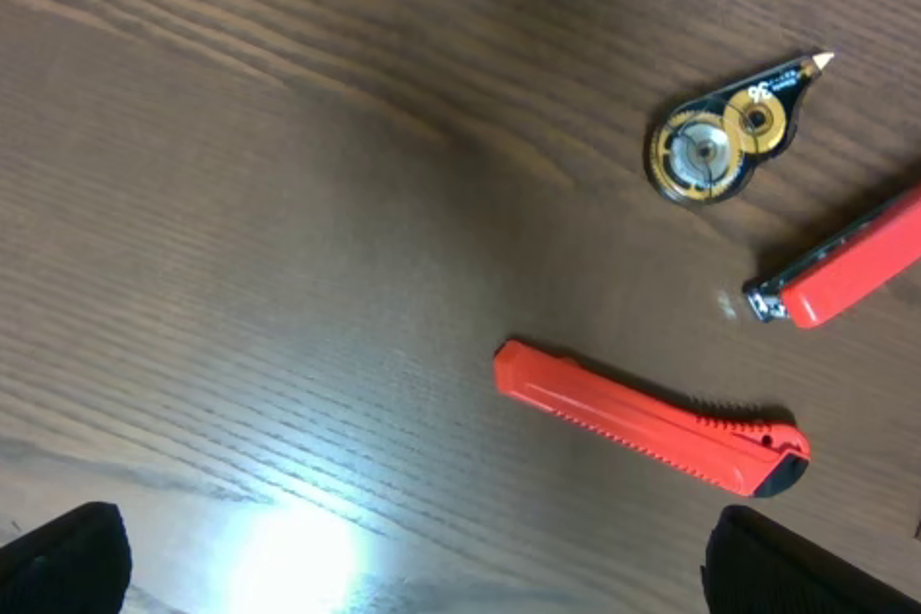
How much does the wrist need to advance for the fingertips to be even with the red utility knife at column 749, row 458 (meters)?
0.154 meters

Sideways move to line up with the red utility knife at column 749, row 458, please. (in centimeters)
right 15.2 centimeters

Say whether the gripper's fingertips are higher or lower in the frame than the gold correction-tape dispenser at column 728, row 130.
lower

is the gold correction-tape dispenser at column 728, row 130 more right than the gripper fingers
yes

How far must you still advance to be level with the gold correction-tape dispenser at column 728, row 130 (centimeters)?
21.6 centimeters

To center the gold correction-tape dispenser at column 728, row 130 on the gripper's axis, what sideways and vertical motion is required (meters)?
right 0.141 meters, then up 0.024 meters

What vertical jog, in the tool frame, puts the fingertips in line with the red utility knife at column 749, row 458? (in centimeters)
down 10.8 centimeters

